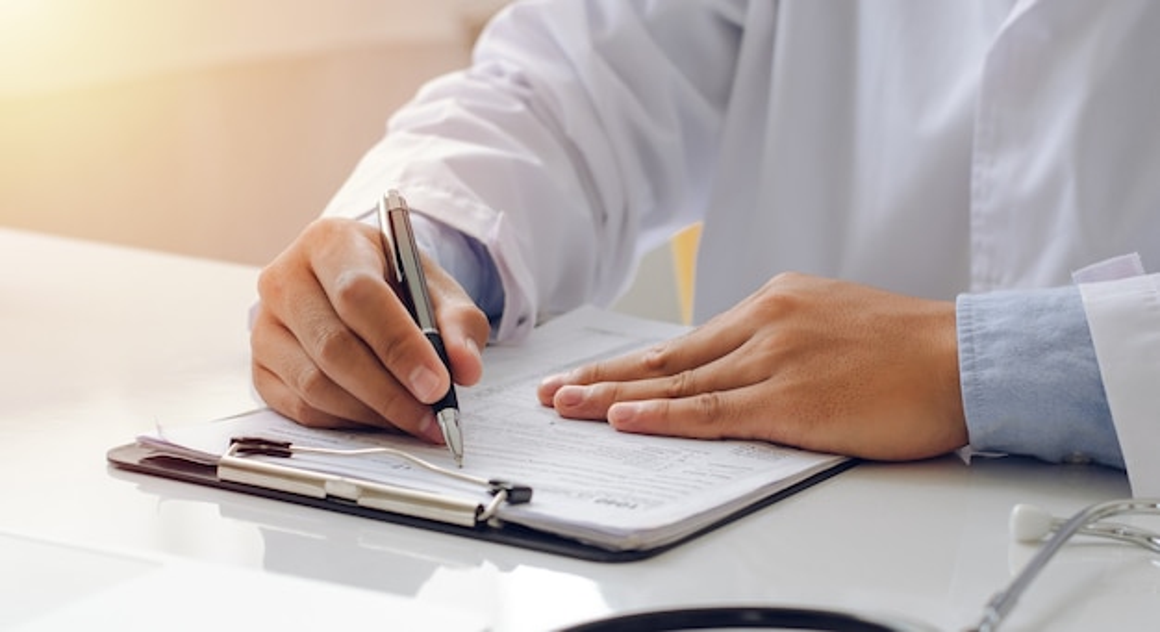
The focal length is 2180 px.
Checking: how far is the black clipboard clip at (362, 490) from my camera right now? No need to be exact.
That's 0.85 metres.

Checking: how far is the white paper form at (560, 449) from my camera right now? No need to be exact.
That's 0.91 metres.

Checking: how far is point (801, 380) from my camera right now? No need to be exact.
That's 0.95 metres.

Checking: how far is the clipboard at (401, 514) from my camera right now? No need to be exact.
That's 0.84 metres.

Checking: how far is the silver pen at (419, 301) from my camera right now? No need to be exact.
That's 1.00 metres.

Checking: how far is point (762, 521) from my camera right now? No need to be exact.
That's 0.85 metres.

